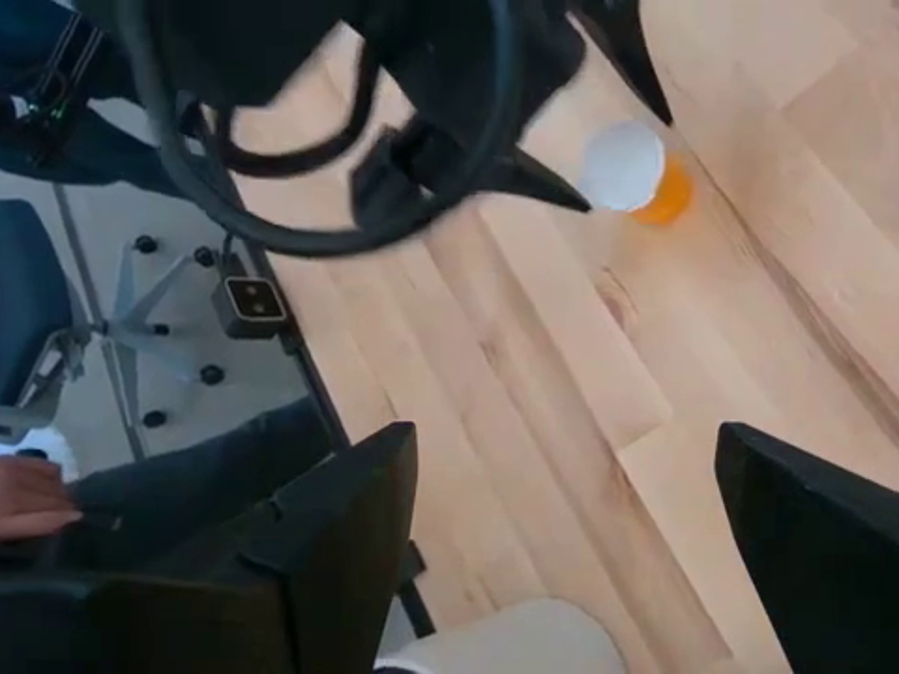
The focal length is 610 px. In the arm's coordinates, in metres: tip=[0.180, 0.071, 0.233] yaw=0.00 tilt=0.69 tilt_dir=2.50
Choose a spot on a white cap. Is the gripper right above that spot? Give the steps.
White cap: pixel (626, 150)
Where the gripper would land: (797, 389)
Error right in the picture ≈ -0.065 m
Error up in the picture ≈ 0.118 m
Picture right, in the arm's axes = (cos(yaw), sin(yaw)) = (cos(0.00), sin(0.00)) = (1.000, 0.000)
Picture up, in the arm's axes = (-sin(yaw), cos(yaw)) = (0.000, 1.000)
Move = error right × picture right + error up × picture up = -0.065 × (1.000, 0.000) + 0.118 × (0.000, 1.000) = (-0.065, 0.118) m
Target = tip + move = (0.180, 0.071) + (-0.065, 0.118) = (0.115, 0.189) m
Distance to move = √((-0.065)² + 0.118²) = 0.135 m
Lined up (within 0.02 m)? 0.135 ≥ 0.02, so no
